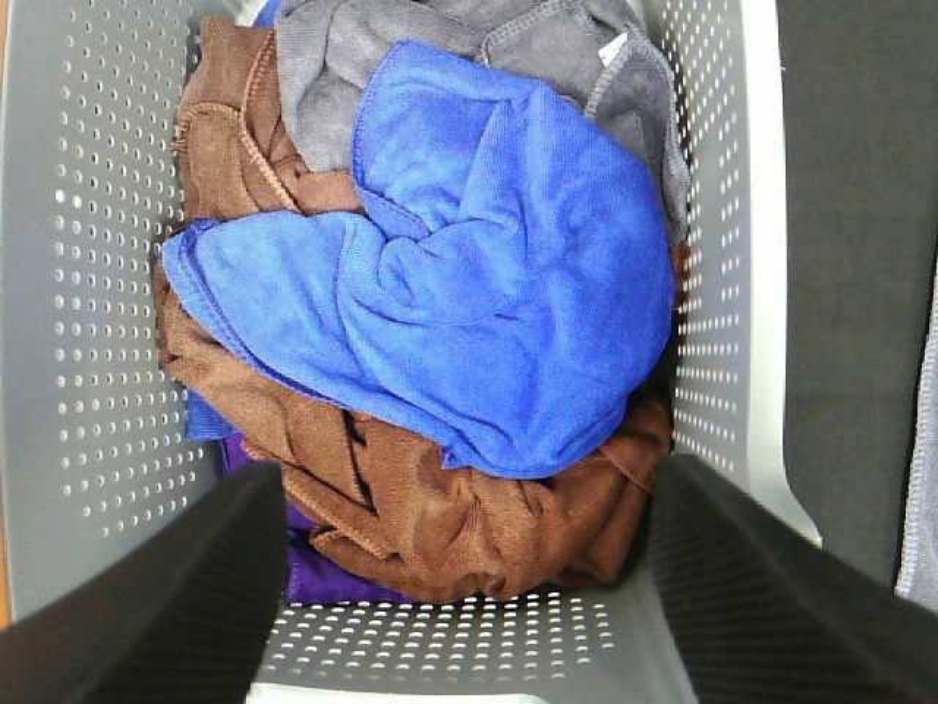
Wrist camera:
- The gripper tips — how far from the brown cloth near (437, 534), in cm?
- approx 21.6 cm
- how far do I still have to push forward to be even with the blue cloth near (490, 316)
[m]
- The blue cloth near (490, 316): 0.215 m.
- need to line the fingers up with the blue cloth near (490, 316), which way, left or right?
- That's right.
